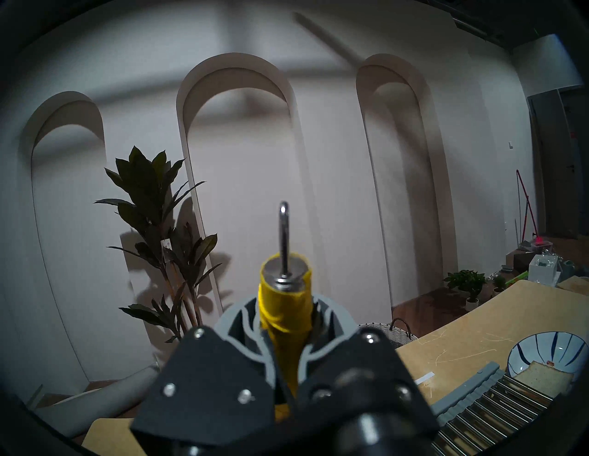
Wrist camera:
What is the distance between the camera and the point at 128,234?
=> ~130.0 cm
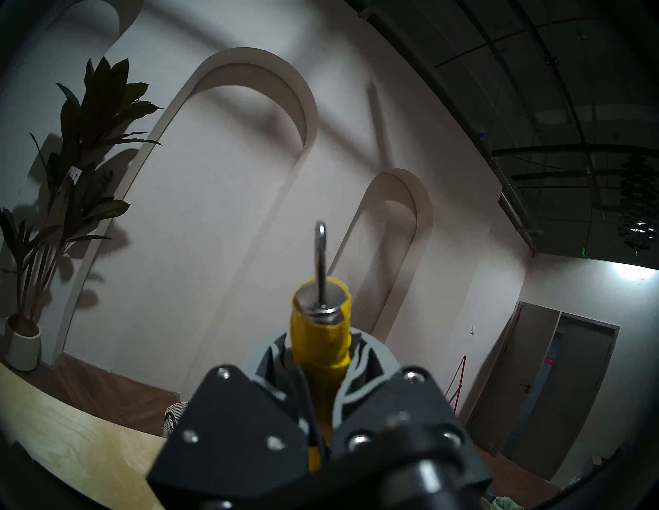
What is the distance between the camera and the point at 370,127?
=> ~175.9 cm
